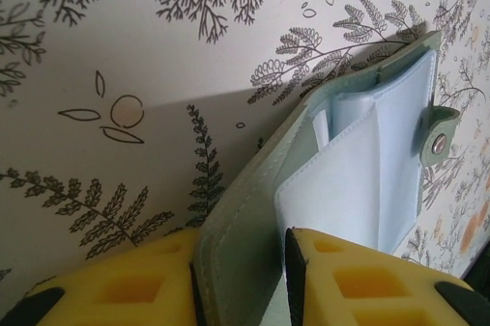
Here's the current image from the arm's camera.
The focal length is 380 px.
Q1. How should I move, left or right, to get my gripper in line with the sage-green bifold wallet @ x=338, y=170? Reply in plain English.
A1. Right, that's it.

Q2. find the forward offset of the sage-green bifold wallet @ x=338, y=170 from the fingertips along the approach axis
Reply in plain English.
A2. That'd be 3 centimetres.

